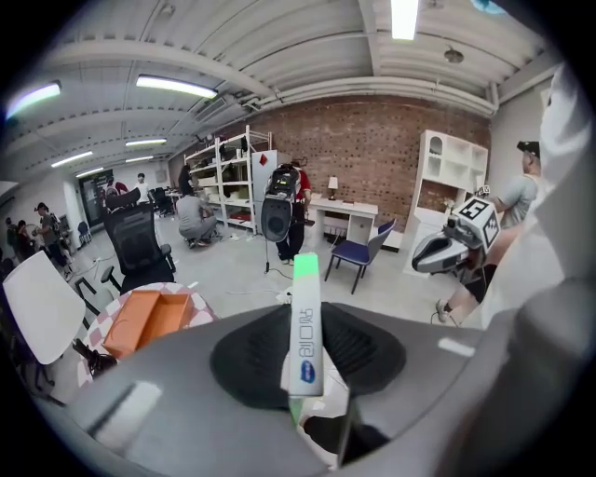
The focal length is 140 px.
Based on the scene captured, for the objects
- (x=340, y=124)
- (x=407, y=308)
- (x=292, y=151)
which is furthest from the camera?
(x=292, y=151)

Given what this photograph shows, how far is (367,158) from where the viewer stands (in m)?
1.891

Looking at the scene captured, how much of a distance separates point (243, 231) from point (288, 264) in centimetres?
150.6

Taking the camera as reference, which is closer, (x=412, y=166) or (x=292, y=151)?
(x=412, y=166)

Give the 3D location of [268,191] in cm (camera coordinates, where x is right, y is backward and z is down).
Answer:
(-31.7, -134.1, -45.1)

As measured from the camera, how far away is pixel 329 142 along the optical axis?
203.7 centimetres

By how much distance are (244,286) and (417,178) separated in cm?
267.6

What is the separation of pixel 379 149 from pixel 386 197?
0.754 metres

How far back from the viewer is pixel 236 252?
6.824ft

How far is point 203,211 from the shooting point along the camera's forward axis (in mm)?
2140

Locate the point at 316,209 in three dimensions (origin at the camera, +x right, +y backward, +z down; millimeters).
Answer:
(226, -2013, -403)

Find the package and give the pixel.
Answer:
(306, 320)

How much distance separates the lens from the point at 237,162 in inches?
95.20

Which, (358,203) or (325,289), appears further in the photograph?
(358,203)

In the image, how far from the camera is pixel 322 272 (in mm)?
1712

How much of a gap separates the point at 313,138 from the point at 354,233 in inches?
69.93

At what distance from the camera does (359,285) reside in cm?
149.6

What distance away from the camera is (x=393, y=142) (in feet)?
5.287
